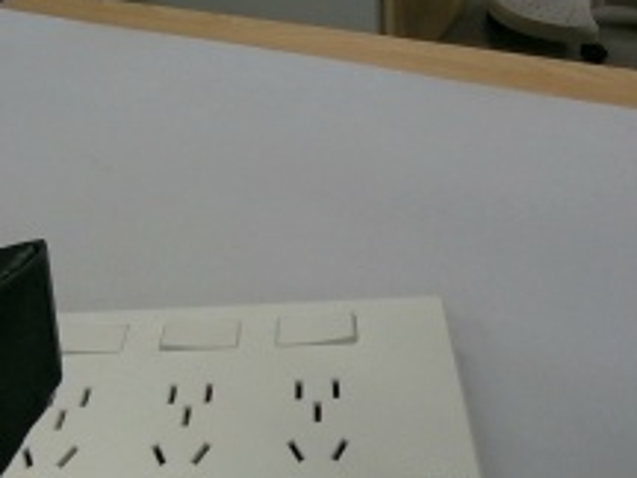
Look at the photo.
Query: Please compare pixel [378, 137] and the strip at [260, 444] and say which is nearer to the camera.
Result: the strip at [260, 444]
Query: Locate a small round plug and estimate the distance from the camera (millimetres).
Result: I don't see any small round plug in this image.
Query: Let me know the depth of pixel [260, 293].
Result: 290 mm
